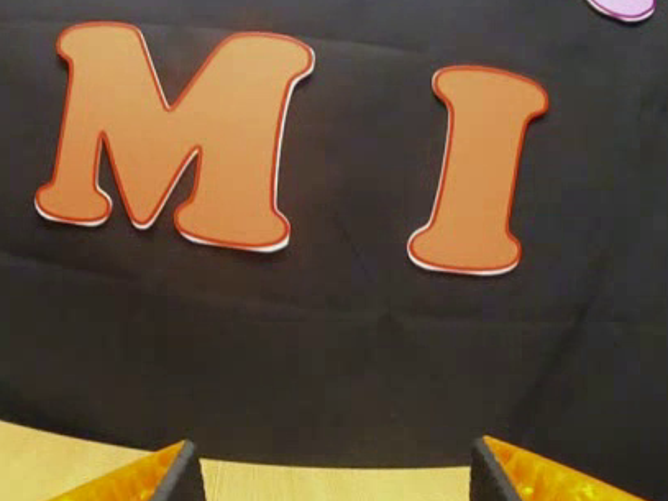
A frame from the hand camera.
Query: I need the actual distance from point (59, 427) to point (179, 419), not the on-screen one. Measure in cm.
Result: 20.2cm
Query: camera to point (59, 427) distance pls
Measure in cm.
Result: 68.5cm
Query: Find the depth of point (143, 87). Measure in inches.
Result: 23.3in
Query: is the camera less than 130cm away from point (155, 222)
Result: Yes
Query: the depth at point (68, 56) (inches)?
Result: 22.5in
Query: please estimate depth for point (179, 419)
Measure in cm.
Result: 69.8cm
